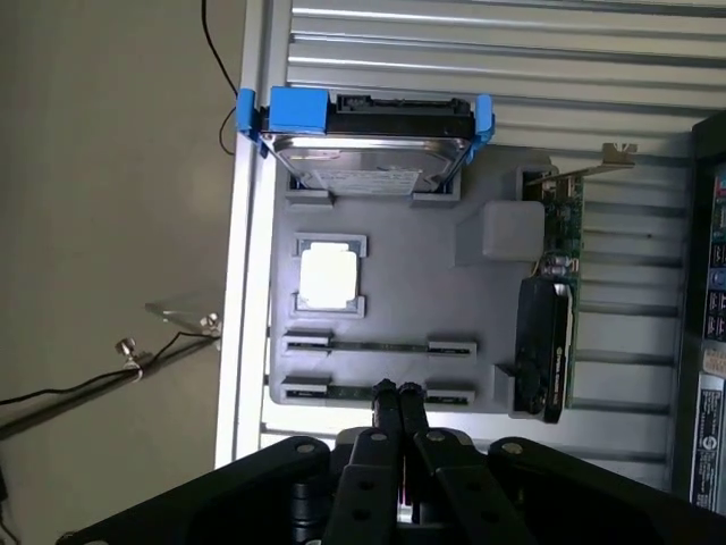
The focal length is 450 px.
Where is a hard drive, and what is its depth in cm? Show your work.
Position in the image: (352, 147)
Edge pixels: (252, 139), (478, 148)
Apparent span = √((478 − 252)² + (148 − 139)²) = 226 px
Real span ≈ 11.2 cm
Distance from the camera = focal length × real span / apparent span = 450 × 11.2 / 226 = 22.3 cm
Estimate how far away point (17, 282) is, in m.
1.290
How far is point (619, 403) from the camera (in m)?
0.353
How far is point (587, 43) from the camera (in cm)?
35.1
